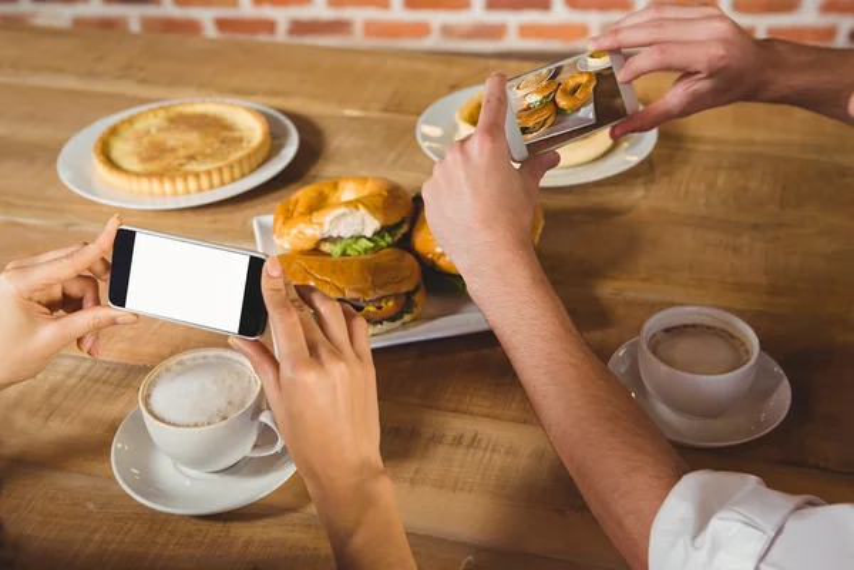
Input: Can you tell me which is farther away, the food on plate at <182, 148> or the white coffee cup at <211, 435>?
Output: The food on plate.
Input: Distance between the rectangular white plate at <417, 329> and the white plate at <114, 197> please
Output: Somewhere around 1.4 feet.
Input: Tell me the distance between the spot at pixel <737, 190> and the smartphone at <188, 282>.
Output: 2.2 feet
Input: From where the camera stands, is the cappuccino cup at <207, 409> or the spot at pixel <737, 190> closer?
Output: Should be the cappuccino cup at <207, 409>.
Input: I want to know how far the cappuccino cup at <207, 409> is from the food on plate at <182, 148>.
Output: Somewhere around 1.7 feet.
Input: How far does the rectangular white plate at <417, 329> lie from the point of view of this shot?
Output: The depth is 4.2 feet.
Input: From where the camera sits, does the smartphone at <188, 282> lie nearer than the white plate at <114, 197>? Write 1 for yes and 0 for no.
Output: 1
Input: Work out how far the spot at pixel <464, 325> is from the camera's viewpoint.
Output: The spot at pixel <464, 325> sits about 4.2 feet away.
